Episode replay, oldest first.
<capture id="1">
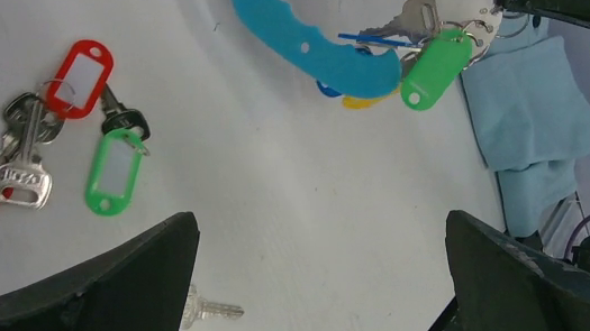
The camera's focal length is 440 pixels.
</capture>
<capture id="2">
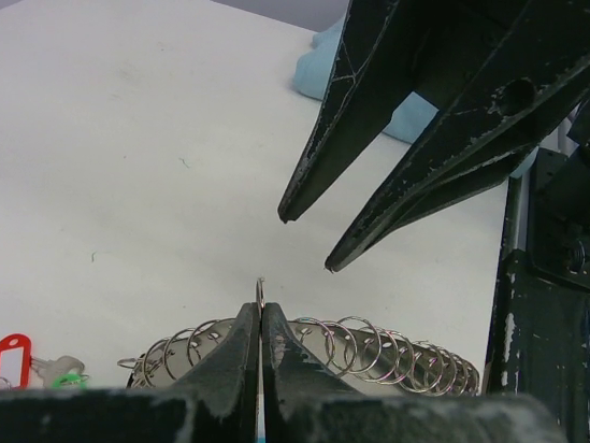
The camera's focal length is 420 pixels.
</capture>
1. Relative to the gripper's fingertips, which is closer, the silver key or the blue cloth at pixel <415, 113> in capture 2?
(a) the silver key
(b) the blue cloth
a
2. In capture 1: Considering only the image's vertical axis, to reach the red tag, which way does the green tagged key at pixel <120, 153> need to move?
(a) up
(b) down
a
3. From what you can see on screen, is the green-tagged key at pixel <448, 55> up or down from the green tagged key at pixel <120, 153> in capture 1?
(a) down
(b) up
b
